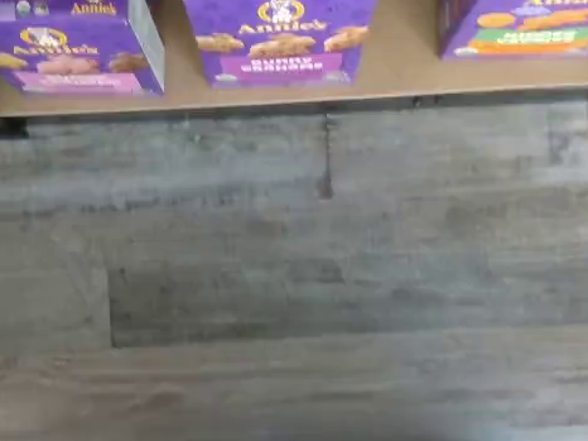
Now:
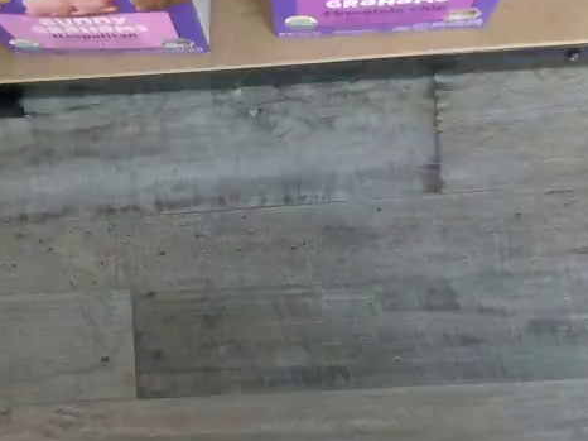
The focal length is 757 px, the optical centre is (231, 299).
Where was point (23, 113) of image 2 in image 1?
[27, 136]
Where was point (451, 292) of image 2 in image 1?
[337, 270]
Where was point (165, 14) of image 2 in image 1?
[132, 74]
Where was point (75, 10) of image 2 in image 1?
[71, 71]
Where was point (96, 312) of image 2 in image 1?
[81, 284]
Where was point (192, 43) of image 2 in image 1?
[151, 91]
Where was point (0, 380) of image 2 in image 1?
[9, 335]
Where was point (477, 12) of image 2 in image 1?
[344, 74]
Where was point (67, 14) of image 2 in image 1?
[66, 73]
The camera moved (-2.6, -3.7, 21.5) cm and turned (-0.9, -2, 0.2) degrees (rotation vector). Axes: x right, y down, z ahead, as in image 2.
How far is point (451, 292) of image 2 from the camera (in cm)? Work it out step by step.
Same point in image 1: (337, 270)
Lens distortion: small
Without the rotation = (337, 270) rotated by (0.9, 2, -0.2) degrees = (364, 257)
Shift in x = 364 - 451 = -87 px
Pixels from centre = 364 - 231 = 133 px
Depth = (focal length × move right - pixels from centre × move ahead) / shift = (757 × (-2.6) - 133 × 21.5) / (-87) = (-1968.2 - 2859.5) / (-87) = -4827.7 / (-87) = 55.5 cm
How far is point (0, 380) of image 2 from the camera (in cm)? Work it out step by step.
Same point in image 1: (9, 335)
Lens distortion: small
Without the rotation = (9, 335) rotated by (0.9, 2, -0.2) degrees = (38, 324)
Shift in y = 324 - 380 = -56 px
Pixels from centre = 324 - 299 = 25 px
Depth = (focal length × move down - pixels from centre × move ahead) / shift = (757 × (-3.7) - 25 × 21.5) / (-56) = (-2800.9 - 537.5) / (-56) = -3338.4 / (-56) = 59.6 cm
